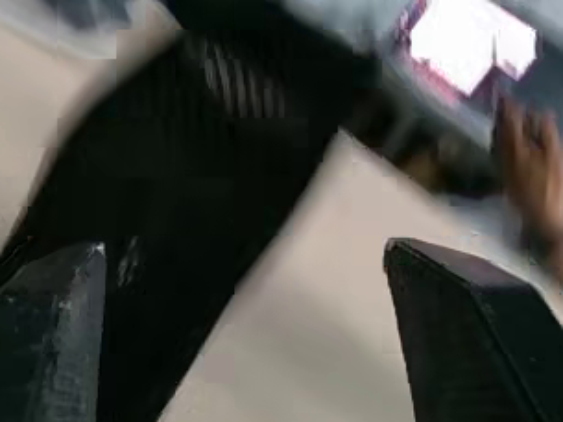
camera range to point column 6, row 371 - 6.3 cm.
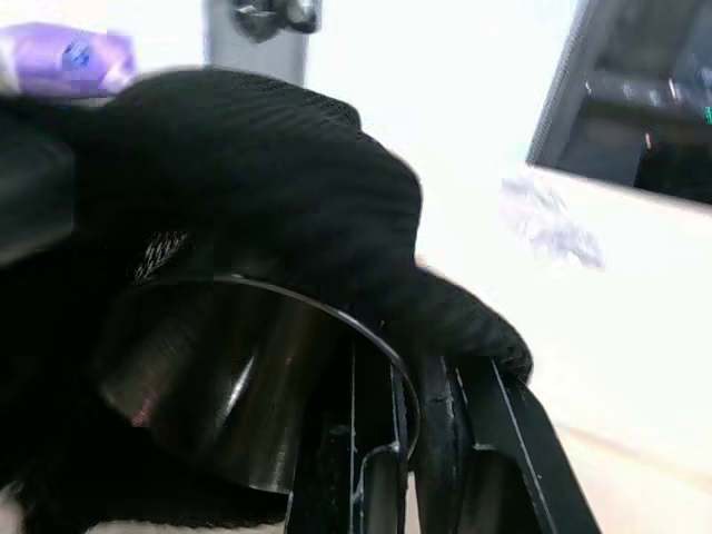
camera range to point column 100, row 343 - 8.1 cm.
